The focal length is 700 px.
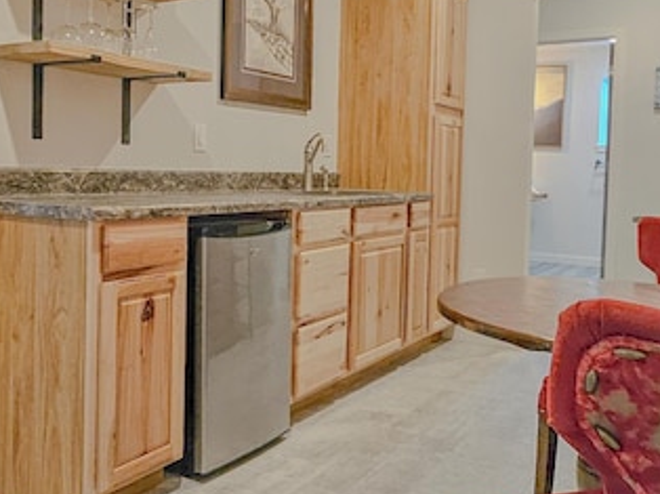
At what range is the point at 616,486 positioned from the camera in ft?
2.10

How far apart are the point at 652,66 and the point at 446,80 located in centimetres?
236

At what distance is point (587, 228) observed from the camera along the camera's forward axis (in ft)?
24.4

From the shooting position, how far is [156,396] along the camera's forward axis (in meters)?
2.15

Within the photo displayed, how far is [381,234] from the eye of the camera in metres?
3.40

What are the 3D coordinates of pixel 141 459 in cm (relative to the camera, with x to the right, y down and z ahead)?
(-57, 63, 212)

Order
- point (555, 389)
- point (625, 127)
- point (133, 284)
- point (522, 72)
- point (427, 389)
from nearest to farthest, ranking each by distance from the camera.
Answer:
1. point (555, 389)
2. point (133, 284)
3. point (427, 389)
4. point (522, 72)
5. point (625, 127)

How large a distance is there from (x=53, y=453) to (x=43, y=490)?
0.13m

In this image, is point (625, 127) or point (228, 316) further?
point (625, 127)

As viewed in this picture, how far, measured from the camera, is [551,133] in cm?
753

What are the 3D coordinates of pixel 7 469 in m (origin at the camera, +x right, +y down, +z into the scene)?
(-0.98, 0.67, 2.13)

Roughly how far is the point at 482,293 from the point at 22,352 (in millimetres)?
1350

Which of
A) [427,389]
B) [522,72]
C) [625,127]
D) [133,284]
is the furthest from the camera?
[625,127]

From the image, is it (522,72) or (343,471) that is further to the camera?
(522,72)

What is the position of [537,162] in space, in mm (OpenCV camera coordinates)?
(2202, -909, 7566)

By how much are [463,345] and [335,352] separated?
138 cm

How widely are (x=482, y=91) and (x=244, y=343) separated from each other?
8.46ft

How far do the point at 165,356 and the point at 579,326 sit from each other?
5.74ft

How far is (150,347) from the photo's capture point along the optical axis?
210 centimetres

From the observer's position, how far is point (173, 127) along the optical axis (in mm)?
2955

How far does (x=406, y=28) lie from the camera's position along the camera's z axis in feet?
12.9

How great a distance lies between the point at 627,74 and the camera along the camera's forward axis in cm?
559

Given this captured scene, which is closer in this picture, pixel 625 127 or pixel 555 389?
pixel 555 389
